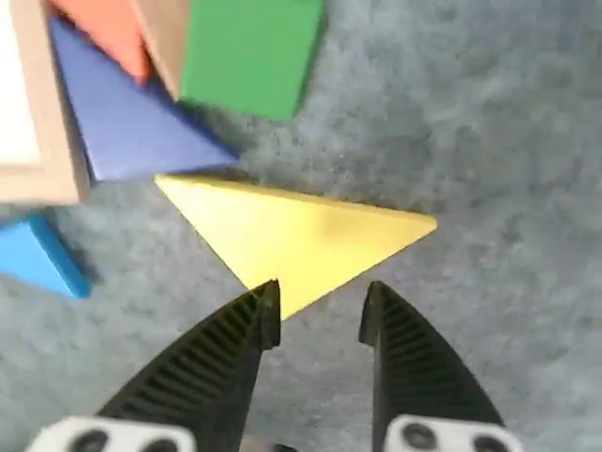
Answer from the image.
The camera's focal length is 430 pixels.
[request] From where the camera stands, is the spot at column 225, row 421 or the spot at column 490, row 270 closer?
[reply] the spot at column 225, row 421
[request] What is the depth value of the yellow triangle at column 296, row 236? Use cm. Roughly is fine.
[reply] 15 cm
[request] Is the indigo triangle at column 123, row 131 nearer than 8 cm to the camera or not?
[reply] nope
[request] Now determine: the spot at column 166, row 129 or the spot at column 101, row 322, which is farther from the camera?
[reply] the spot at column 101, row 322
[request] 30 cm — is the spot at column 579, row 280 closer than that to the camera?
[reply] yep
